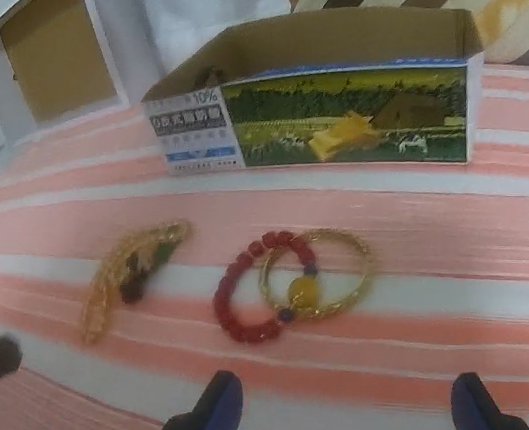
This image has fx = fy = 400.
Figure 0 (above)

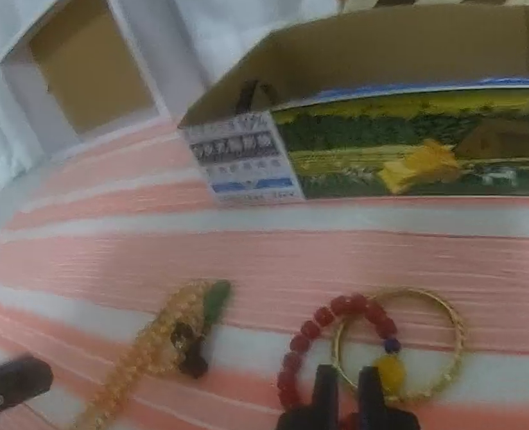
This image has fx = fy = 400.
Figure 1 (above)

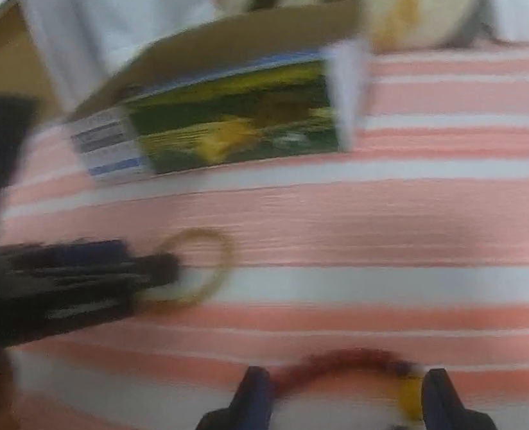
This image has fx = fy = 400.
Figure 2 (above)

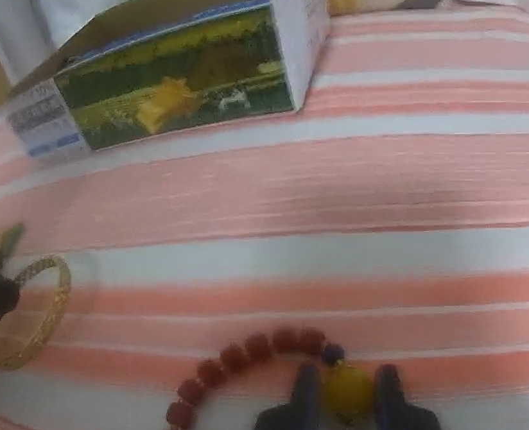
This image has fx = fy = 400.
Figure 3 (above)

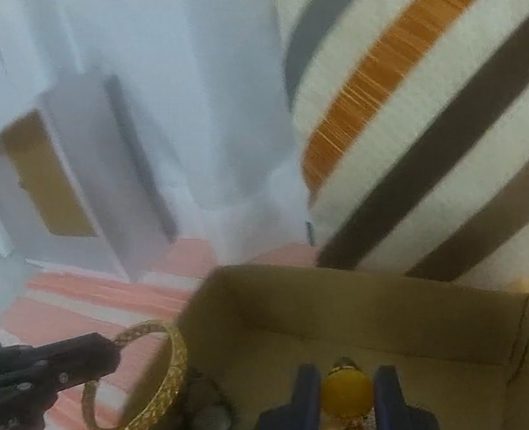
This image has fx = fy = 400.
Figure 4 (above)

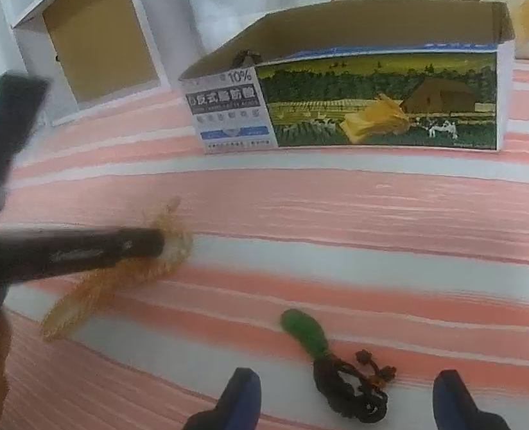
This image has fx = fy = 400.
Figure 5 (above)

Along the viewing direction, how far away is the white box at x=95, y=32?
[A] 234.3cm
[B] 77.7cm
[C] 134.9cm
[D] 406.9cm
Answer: B
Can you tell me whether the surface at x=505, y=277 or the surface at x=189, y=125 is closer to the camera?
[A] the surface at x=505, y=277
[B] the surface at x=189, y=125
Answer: A
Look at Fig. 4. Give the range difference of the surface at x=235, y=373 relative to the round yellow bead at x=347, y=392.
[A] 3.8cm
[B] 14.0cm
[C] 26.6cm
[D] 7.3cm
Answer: C
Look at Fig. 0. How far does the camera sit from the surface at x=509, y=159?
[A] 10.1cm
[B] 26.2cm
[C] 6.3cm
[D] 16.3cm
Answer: B
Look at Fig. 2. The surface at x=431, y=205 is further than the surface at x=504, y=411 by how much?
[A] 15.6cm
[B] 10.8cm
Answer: B
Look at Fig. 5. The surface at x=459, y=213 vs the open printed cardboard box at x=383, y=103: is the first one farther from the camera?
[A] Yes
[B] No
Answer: B
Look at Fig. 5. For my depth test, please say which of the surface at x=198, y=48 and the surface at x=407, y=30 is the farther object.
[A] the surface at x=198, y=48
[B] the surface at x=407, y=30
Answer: A
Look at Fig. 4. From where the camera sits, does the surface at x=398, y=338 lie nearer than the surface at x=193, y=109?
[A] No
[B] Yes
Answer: B
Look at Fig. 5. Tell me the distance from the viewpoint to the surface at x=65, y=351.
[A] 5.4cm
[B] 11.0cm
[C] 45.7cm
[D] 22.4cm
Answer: D
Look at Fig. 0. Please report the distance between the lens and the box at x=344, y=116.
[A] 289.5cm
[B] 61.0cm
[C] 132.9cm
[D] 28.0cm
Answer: D
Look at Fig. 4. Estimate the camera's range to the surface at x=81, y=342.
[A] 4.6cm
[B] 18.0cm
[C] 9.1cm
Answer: B
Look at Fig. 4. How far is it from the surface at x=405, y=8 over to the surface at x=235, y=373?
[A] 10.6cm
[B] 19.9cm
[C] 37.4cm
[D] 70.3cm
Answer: C
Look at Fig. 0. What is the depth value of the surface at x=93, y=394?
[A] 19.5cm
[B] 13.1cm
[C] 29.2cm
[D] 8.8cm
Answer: A
